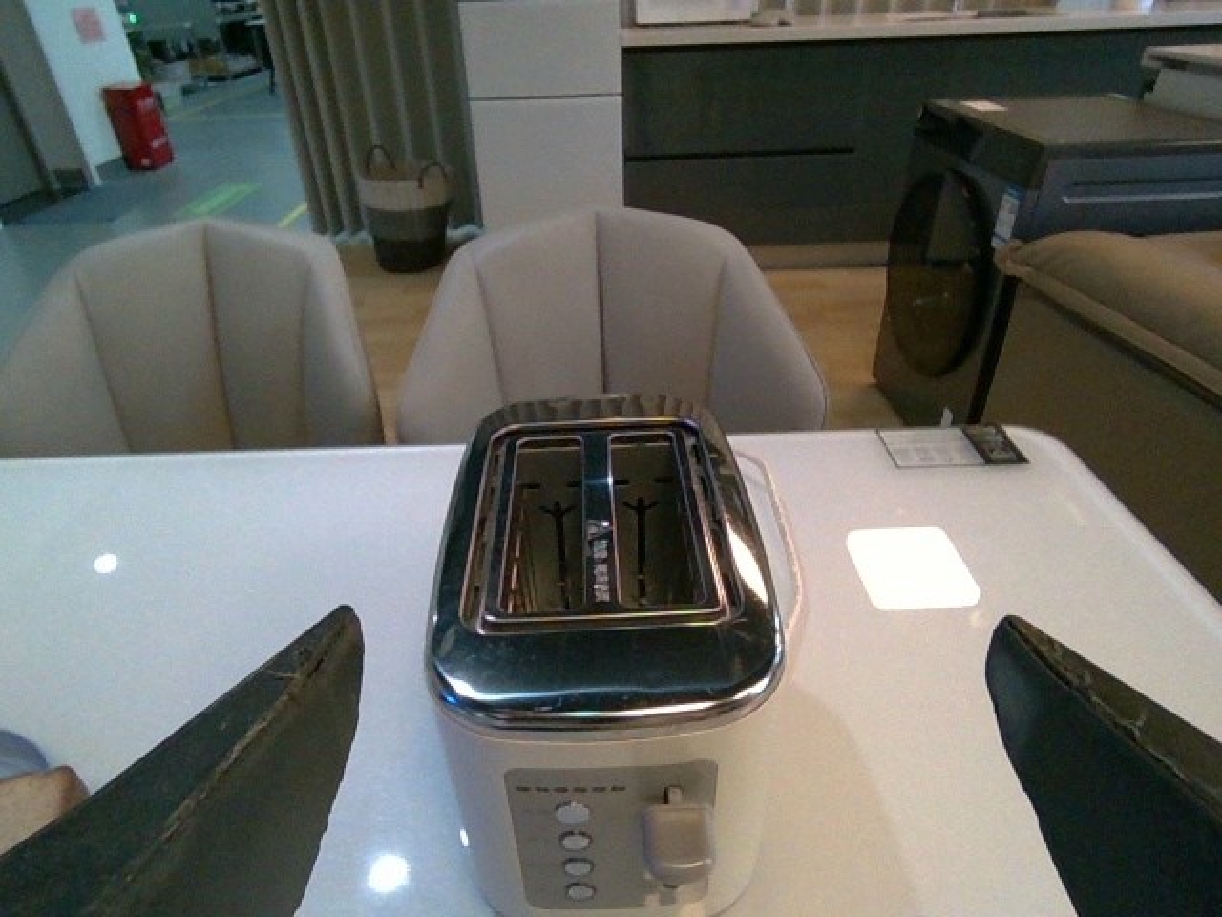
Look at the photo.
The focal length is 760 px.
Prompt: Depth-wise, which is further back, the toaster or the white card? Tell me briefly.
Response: That would be the white card.

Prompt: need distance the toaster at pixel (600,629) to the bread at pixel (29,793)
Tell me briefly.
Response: Roughly 37.0 centimetres in a straight line.

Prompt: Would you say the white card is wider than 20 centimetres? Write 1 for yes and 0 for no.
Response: 0

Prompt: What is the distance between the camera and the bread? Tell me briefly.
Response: 43.1 centimetres.

